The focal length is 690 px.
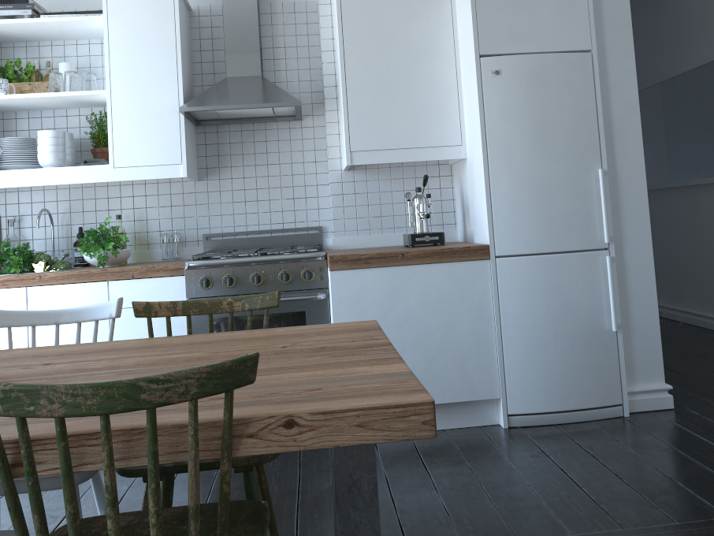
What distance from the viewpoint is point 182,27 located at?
3.74 m

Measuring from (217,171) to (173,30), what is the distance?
2.80 ft

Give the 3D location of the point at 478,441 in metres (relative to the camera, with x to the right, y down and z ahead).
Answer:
(0.55, 0.78, 3.27)

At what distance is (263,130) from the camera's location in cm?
410

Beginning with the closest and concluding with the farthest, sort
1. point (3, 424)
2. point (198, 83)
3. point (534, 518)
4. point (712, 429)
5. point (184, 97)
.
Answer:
point (3, 424) < point (534, 518) < point (712, 429) < point (184, 97) < point (198, 83)

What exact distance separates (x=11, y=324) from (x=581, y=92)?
2676 millimetres

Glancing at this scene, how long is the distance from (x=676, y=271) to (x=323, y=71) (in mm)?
3759

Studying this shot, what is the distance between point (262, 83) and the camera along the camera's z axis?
3780mm

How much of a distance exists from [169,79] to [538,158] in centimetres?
199

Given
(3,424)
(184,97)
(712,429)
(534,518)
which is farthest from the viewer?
(184,97)

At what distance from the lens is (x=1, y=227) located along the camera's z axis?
402 cm

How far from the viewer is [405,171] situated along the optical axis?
13.2 feet

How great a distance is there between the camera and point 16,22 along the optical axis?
11.8 feet

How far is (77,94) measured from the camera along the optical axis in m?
3.64

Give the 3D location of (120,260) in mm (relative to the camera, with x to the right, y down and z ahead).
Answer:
(-1264, -44, 3756)

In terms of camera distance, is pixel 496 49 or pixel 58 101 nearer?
pixel 496 49

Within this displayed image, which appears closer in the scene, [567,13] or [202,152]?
[567,13]

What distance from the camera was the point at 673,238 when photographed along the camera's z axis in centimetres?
596

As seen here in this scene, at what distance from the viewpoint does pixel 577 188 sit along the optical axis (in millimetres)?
3371

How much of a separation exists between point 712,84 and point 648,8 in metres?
1.23

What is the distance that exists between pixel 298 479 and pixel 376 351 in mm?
1431

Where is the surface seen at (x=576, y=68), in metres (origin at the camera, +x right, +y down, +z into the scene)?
(1.09, -0.99, 3.34)

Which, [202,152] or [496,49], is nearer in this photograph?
[496,49]
